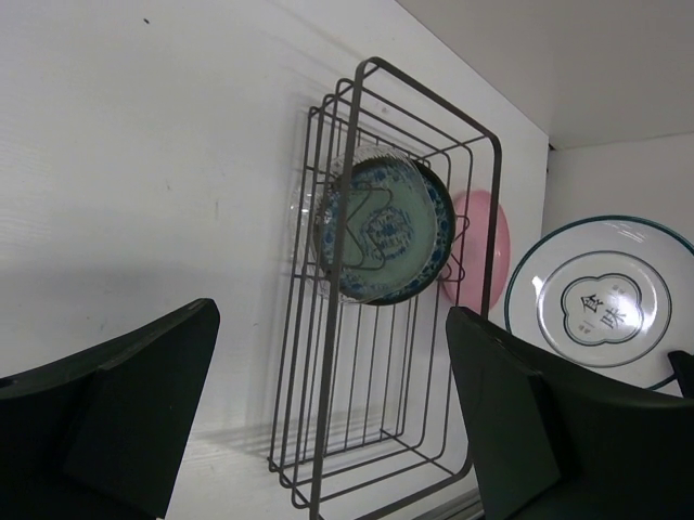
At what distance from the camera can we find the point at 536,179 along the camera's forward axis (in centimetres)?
86.5

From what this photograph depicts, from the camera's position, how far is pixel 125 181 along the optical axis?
329 millimetres

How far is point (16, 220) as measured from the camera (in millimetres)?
283

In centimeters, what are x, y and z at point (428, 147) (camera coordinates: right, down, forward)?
(11.5, -16.4, 60.0)

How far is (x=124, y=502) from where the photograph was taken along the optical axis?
0.297 ft

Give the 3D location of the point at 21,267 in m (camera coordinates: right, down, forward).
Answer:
(-0.220, 0.002, 0.285)

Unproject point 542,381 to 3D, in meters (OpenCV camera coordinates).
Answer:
(0.037, 0.022, 0.079)

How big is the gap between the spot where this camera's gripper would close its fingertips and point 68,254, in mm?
250

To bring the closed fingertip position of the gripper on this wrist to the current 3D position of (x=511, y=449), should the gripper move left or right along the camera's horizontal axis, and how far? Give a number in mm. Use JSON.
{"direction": "right", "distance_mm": 41}

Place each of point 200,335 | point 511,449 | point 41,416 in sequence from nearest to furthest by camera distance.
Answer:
point 41,416
point 511,449
point 200,335

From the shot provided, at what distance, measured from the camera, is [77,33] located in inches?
11.92

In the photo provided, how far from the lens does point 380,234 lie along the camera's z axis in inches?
16.69

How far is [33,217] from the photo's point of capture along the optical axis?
289 millimetres

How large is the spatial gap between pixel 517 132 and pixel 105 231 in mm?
731

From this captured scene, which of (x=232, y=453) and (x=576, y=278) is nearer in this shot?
(x=232, y=453)

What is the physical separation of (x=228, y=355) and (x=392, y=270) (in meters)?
0.17

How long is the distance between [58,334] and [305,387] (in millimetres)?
228

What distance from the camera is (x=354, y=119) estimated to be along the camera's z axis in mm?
347

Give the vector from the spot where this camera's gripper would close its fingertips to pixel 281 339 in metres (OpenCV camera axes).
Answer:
(-0.061, 0.061, 0.288)

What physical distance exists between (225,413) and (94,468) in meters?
0.34

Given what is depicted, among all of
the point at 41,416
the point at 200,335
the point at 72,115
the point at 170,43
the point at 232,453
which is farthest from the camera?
the point at 232,453

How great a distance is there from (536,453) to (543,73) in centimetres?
72.8

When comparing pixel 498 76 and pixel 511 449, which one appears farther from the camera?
pixel 498 76

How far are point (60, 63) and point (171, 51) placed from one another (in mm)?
85

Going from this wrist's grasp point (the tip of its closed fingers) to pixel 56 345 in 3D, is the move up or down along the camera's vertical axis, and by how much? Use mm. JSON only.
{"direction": "down", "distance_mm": 41}

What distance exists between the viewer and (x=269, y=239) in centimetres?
42.4

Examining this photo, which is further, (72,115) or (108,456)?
(72,115)
